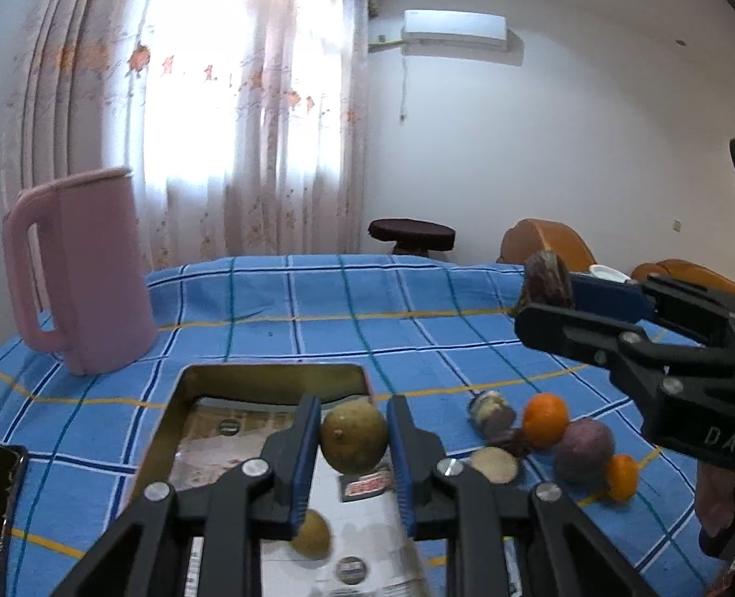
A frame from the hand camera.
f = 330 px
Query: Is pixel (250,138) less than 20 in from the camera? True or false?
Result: False.
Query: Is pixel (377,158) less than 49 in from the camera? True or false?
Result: False.
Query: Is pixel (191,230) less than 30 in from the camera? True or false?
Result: False.
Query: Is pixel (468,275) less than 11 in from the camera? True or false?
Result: False.
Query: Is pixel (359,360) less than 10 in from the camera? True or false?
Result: False.
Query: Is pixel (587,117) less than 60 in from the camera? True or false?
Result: False.
